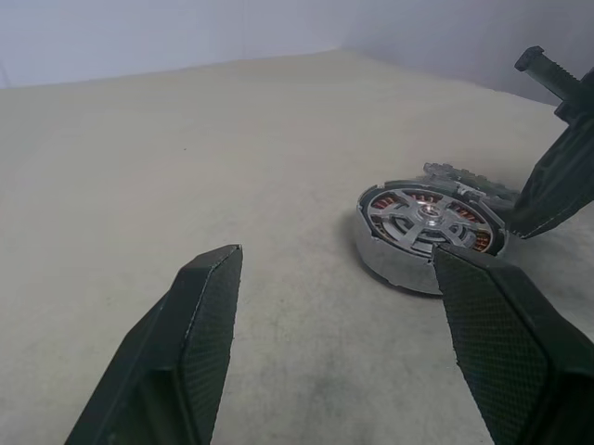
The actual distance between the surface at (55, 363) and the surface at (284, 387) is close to 9.8 cm.
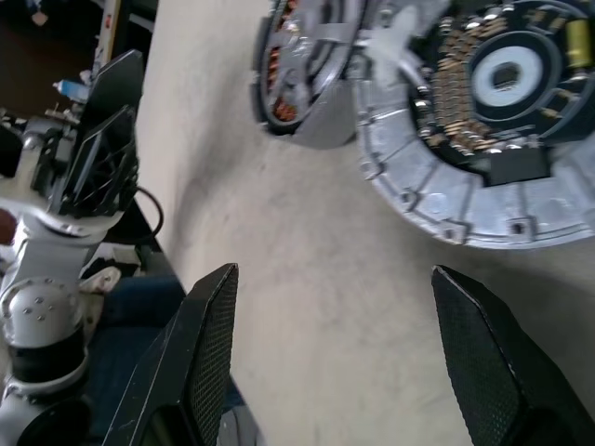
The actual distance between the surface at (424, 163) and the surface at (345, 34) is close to 5.7 cm.
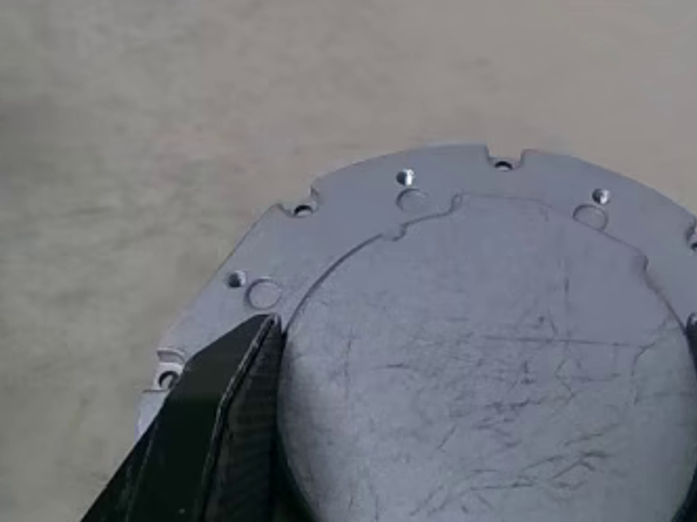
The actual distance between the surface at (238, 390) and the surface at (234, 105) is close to 10.1 cm.
